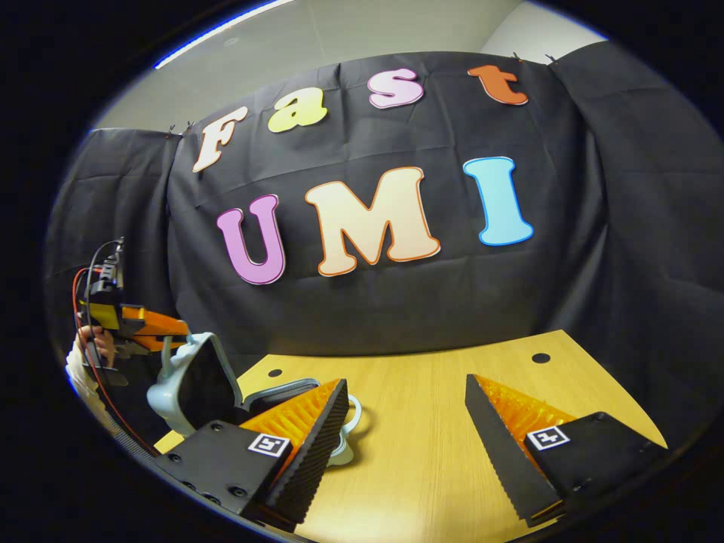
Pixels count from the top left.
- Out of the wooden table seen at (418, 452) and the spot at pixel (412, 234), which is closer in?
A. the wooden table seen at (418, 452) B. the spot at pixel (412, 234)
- A.
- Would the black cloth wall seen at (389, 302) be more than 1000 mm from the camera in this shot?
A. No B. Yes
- A.
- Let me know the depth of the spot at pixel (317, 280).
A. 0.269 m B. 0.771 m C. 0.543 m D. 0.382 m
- B.
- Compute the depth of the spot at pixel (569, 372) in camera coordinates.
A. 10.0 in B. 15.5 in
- B.
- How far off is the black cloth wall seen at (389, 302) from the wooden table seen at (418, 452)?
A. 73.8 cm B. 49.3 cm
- B.
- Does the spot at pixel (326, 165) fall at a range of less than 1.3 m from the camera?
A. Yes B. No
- A.
